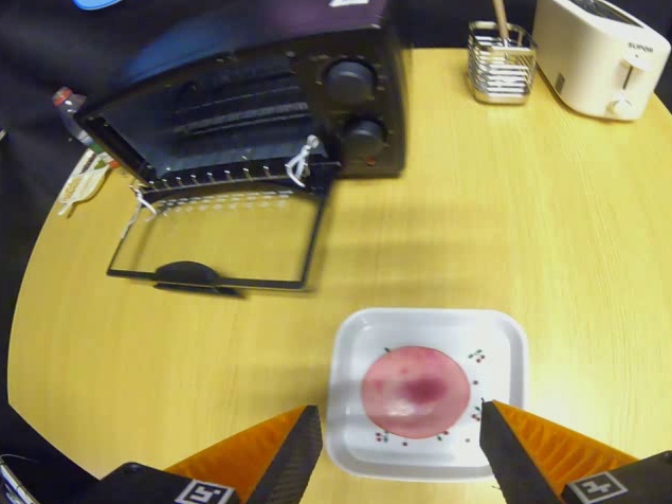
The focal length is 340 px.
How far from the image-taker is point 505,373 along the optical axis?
0.239 meters

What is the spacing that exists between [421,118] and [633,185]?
29.8 cm

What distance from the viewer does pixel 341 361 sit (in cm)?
27.4

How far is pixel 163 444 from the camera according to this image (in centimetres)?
28.8

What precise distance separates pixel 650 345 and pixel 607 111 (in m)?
0.360

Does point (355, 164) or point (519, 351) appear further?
point (355, 164)

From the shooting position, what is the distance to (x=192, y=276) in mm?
332

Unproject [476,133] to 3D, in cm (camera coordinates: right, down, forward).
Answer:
(17.1, -17.4, 38.2)

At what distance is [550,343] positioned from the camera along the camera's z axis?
23.8 centimetres

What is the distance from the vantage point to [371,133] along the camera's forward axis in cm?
29.2

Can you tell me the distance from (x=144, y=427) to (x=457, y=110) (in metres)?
0.621

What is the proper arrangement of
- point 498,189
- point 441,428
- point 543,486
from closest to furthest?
1. point 543,486
2. point 441,428
3. point 498,189

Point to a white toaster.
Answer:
(601, 53)

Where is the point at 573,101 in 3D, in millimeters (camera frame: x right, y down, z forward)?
(312, -247, 340)

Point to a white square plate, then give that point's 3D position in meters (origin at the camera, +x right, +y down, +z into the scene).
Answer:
(502,349), at (0.135, 0.095, 0.249)

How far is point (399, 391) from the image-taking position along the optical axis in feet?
0.820

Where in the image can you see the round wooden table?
(561,233)

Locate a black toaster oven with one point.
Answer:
(265, 89)

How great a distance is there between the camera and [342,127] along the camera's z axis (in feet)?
0.991

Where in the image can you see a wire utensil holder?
[501,66]

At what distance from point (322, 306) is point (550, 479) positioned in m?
0.266

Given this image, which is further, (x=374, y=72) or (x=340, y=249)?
(x=340, y=249)
